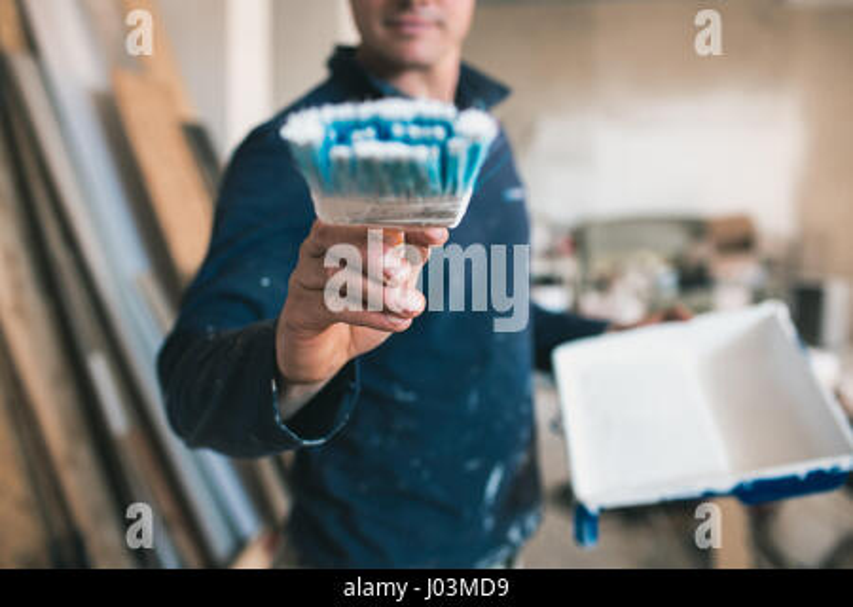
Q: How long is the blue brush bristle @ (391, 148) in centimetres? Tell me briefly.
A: It comes to about 12.4 centimeters.
